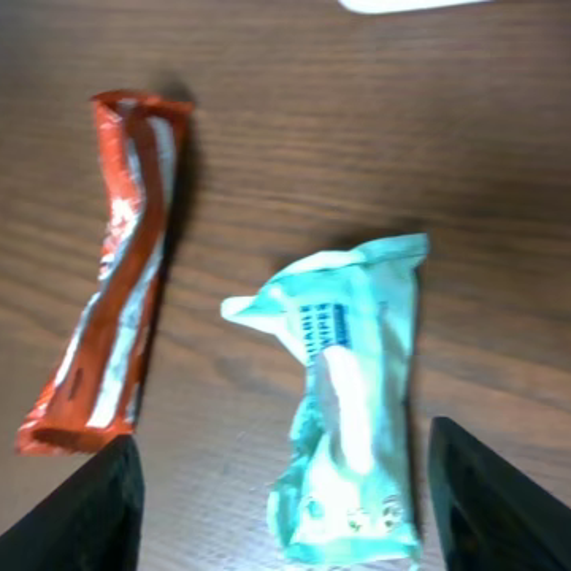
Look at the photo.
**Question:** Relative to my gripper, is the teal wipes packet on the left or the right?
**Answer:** Right

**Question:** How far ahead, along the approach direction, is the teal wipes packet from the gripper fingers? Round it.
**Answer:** 10 centimetres

